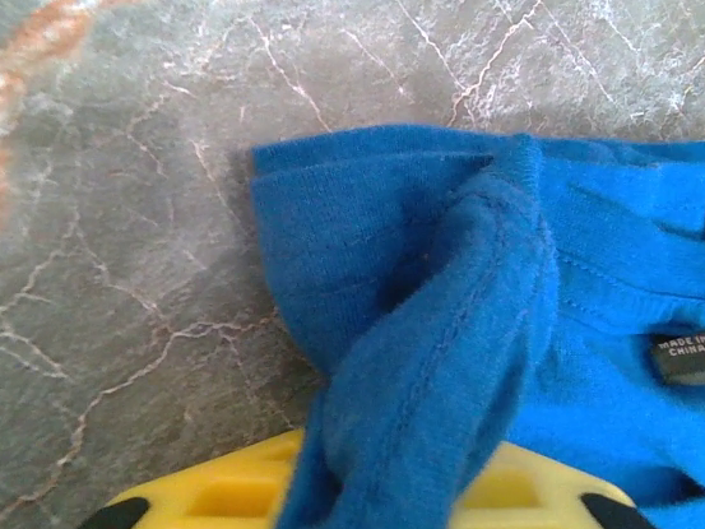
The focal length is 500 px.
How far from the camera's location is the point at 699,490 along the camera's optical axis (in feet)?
0.39

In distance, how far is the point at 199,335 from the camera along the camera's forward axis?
0.268 feet

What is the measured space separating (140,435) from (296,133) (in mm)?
55

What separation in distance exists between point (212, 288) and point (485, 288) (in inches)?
1.69

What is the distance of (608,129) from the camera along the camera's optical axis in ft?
0.40

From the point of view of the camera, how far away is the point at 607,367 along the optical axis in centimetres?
10.1

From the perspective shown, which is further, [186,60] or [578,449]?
[578,449]

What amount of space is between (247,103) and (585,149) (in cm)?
7.3

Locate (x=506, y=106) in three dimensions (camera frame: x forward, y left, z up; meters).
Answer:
(0.105, -0.033, 0.033)

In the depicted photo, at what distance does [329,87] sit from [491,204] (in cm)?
3.4

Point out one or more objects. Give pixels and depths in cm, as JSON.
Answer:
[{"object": "t-shirt", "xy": [464, 329], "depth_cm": 6.3}]

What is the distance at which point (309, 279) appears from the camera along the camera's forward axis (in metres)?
0.08

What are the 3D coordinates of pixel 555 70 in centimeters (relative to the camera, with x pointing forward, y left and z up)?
(11.0, -4.5, 4.3)

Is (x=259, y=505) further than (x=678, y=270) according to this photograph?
No

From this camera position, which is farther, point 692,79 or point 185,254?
point 692,79

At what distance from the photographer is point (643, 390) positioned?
10.5 centimetres

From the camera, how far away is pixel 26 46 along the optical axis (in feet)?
0.21

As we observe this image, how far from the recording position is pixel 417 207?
0.09 meters
